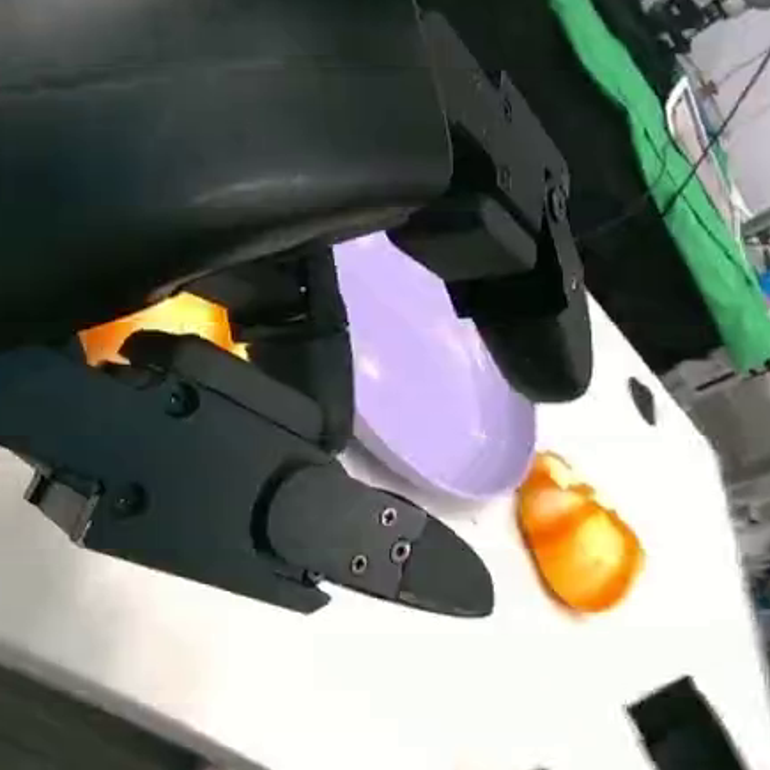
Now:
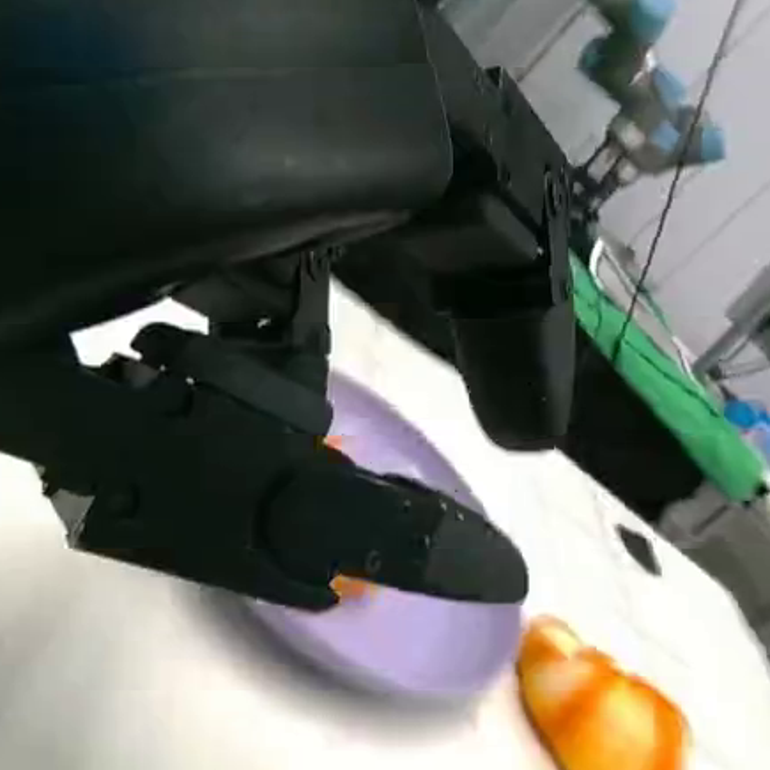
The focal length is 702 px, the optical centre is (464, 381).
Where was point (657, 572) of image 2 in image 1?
[654, 423]
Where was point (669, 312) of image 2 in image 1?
[739, 161]
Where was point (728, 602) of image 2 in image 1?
[711, 458]
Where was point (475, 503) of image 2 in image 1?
hidden
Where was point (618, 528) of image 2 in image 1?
[630, 380]
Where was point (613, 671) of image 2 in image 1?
[595, 504]
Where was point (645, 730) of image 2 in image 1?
[609, 552]
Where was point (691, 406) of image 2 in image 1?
[728, 272]
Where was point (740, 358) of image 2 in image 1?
out of view
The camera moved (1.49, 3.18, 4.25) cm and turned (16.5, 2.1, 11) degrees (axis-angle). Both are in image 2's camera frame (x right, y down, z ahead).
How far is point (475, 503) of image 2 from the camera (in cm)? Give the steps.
In image 1: hidden, so can't triangulate
Estimated depth ≈ 40.8 cm
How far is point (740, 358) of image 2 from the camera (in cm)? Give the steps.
In image 1: out of view, so can't triangulate
Estimated depth ≈ 142.2 cm
